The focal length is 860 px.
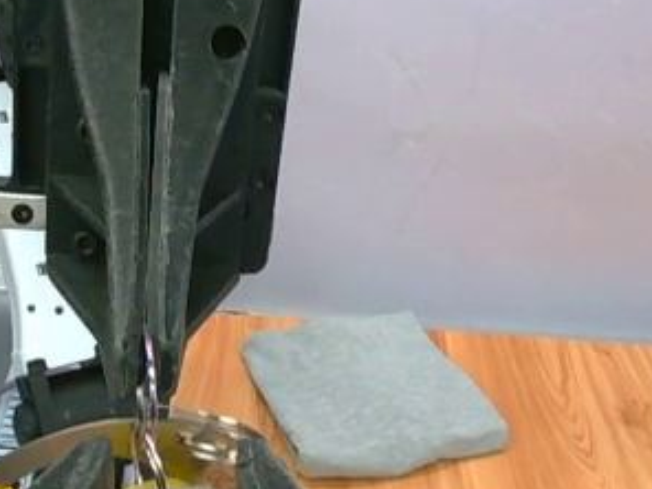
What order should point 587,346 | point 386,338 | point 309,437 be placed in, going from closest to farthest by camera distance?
point 309,437
point 386,338
point 587,346

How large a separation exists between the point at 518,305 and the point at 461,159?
0.197 meters

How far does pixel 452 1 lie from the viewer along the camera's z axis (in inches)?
30.37

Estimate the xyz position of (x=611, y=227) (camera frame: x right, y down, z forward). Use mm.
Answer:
(283, -14, 912)

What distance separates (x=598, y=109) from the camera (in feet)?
2.745

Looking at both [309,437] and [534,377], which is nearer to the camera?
[309,437]

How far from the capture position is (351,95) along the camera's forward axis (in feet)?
2.664

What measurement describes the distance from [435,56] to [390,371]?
0.283m

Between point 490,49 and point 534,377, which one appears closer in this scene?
point 490,49

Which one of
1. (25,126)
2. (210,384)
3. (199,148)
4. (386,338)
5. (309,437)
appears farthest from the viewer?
(386,338)

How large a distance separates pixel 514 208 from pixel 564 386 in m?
0.182

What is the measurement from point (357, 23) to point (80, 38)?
610 mm

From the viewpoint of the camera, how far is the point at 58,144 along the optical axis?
8.41 inches

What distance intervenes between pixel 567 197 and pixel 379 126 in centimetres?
20.4

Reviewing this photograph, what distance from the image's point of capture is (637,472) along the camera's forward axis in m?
0.767

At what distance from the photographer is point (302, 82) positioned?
2.630 feet

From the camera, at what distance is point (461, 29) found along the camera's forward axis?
78.5 cm

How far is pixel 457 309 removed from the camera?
37.82 inches

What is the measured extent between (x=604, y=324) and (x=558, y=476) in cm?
27.9

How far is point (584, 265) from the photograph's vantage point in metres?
0.937

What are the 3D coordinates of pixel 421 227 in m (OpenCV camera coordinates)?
(0.095, -0.015, 0.898)

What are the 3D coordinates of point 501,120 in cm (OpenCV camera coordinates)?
(15.8, -11.2, 83.7)

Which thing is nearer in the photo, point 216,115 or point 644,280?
point 216,115
